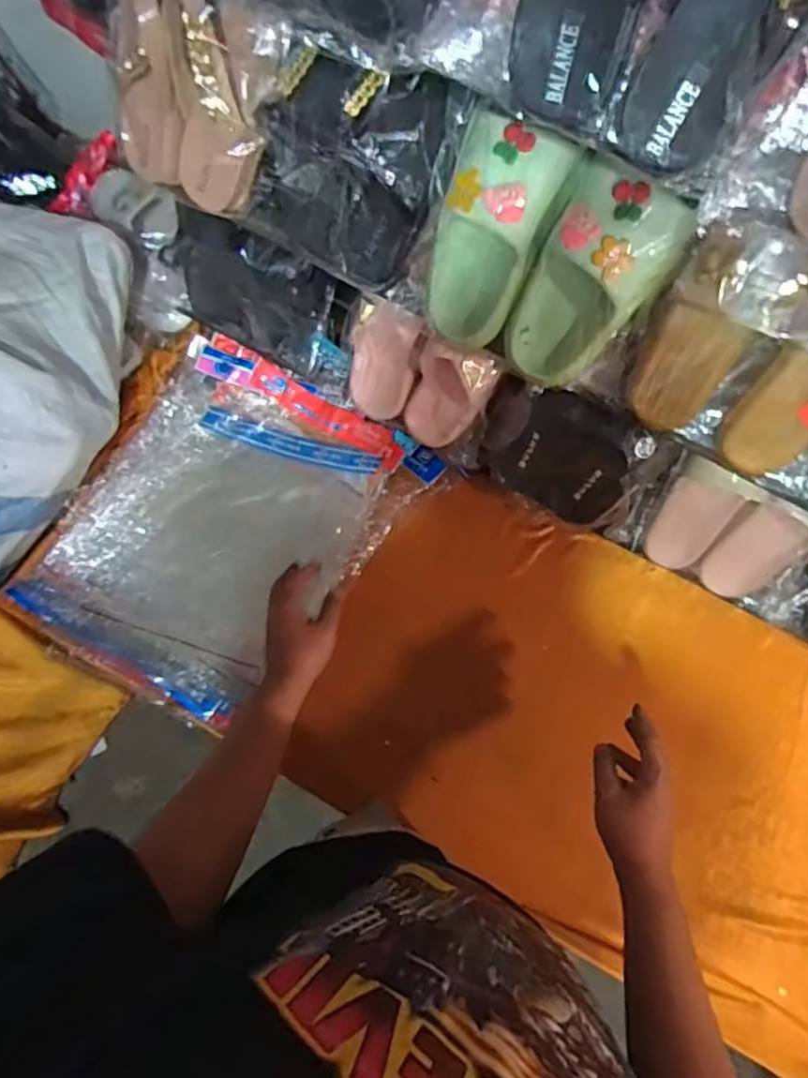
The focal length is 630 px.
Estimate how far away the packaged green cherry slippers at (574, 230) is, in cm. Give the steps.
Opposite edges: (459, 143), (684, 251)
Real size ≈ 21.9 cm
Size in the image = sqrt((684 - 459)^2 + (251 - 143)^2) = 250 px
Distance = focal length * real size / size in the image = 630 * 21.9 / 250 = 55.2 cm
